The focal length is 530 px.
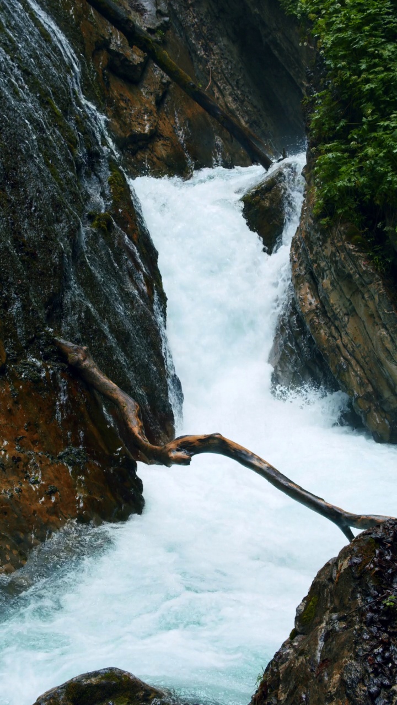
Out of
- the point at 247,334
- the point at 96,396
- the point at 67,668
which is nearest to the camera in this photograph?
the point at 67,668

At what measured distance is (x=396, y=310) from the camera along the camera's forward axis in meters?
8.16

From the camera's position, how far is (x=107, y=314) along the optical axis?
7695 millimetres

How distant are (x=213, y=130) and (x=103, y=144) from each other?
7390mm

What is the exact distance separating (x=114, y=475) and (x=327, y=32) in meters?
7.93

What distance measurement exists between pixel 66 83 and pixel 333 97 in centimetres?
479

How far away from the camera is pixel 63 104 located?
353 inches

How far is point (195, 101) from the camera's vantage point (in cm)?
1605

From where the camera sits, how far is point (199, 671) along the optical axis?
350 centimetres

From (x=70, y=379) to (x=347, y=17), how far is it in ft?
23.7

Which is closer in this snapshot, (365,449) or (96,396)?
(96,396)

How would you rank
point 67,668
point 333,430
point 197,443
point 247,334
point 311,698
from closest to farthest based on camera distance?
1. point 311,698
2. point 67,668
3. point 197,443
4. point 333,430
5. point 247,334

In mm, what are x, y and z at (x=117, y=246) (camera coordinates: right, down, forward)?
(-1354, -1768, 8820)

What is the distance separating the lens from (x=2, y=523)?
453 cm

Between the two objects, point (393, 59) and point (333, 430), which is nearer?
point (393, 59)

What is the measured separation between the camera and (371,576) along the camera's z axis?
2.41 m

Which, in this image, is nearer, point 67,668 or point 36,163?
point 67,668

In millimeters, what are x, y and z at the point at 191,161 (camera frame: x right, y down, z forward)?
(-202, -5594, 15508)

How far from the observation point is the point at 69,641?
3.77 meters

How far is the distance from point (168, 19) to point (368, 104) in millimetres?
12373

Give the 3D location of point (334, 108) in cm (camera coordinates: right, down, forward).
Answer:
(231, -415, 898)

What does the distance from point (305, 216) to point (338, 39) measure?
295 centimetres

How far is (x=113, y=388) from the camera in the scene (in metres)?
5.52
